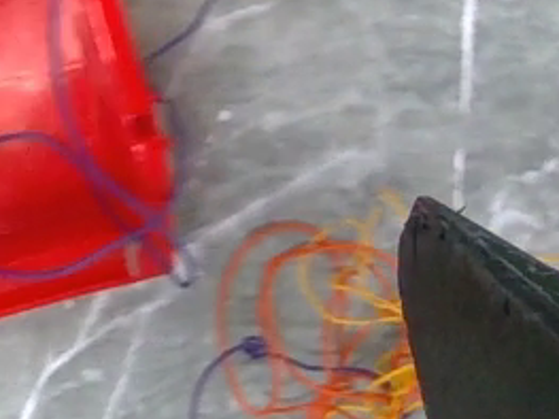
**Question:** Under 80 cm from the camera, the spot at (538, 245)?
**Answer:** Yes.

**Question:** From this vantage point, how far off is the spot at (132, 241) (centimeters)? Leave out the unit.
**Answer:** 29.9

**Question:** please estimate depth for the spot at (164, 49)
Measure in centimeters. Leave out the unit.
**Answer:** 35.5

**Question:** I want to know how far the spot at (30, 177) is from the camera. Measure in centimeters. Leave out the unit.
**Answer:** 34.3

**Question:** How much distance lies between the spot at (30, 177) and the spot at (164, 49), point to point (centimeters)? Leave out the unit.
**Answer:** 7.2

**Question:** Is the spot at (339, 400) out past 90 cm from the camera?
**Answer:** No.

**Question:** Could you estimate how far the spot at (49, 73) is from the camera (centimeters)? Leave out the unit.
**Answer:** 34.0

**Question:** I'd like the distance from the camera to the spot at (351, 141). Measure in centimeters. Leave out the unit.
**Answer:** 37.9

